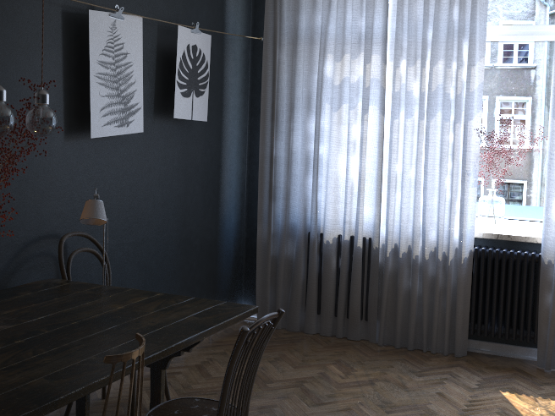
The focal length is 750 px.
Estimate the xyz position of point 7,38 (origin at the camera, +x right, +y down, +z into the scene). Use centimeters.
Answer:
(-124, -78, 351)

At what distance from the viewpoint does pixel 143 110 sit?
452cm

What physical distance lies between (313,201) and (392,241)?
65 centimetres

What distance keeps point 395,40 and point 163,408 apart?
10.0ft

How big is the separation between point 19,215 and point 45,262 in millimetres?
316

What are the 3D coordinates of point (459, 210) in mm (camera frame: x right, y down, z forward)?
(1222, 15, 4969)

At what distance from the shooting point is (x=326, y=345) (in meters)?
5.22

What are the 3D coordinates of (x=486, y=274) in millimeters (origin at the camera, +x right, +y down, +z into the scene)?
(1420, 453, 5055)

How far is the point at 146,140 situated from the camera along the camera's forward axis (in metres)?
4.58

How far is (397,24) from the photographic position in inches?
196

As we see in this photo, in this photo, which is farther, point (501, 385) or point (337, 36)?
point (337, 36)

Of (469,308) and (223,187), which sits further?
(223,187)

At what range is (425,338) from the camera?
5088 mm

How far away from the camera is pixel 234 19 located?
5.44m

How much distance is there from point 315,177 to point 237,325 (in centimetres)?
127

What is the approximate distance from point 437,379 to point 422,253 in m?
0.88

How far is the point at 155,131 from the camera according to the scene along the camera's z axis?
4.65 m

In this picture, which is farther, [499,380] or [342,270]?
[342,270]

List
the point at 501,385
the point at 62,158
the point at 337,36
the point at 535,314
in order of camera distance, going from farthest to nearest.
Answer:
the point at 337,36 > the point at 535,314 > the point at 501,385 > the point at 62,158

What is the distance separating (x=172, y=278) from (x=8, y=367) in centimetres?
257

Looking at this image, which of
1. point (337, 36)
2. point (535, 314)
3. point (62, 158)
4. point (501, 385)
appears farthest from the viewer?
point (337, 36)

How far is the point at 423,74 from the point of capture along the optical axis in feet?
16.2

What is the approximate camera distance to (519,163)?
5136 millimetres
